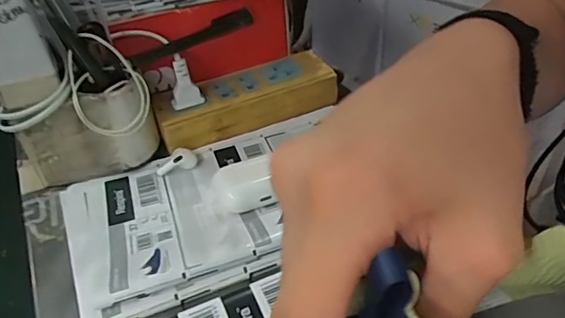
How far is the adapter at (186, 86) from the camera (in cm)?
40.1
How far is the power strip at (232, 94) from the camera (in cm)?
43.6
